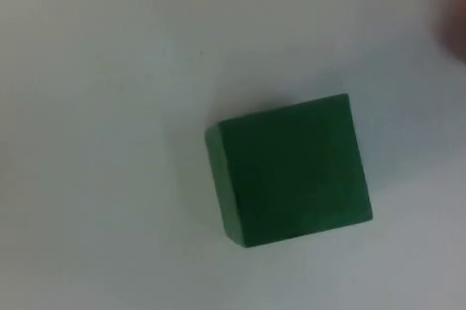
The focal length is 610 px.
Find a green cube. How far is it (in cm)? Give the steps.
Position in the image: (288, 167)
Edge pixels: (216, 188), (360, 156)
Size in the image = sqrt((360 - 216)**2 + (188 - 156)**2) = 148 px
Actual size ~ 5.9 cm
Distance from the camera = focal length * actual size / size in the image = 610 * 5.9 / 148 = 24.3 cm
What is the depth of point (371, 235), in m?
0.277
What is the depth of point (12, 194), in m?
0.272
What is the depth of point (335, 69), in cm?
27.7
